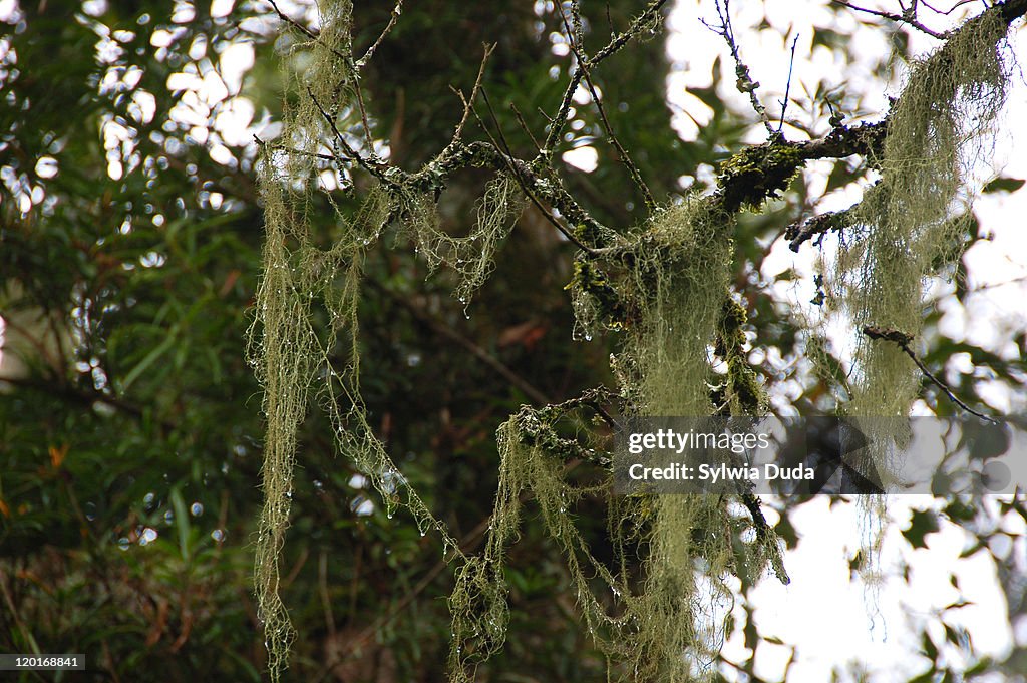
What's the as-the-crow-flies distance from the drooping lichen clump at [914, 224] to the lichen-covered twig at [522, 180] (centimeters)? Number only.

32.4

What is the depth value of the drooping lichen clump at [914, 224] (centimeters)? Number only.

118.5

